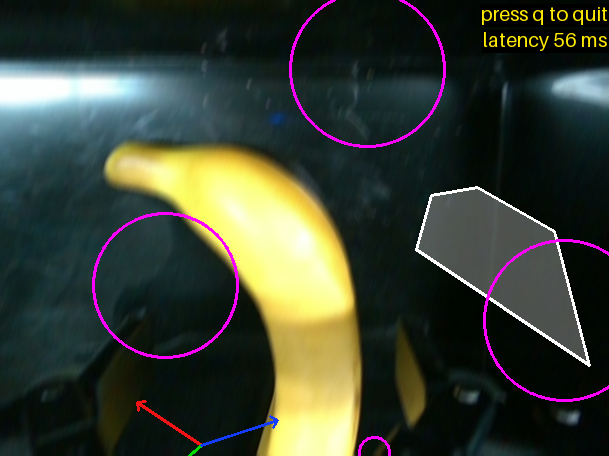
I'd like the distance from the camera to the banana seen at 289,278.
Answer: approximately 15.1 cm
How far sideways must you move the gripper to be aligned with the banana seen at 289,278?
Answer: right by 0.6 cm
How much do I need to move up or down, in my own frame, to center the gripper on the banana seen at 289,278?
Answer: up by 2.9 cm
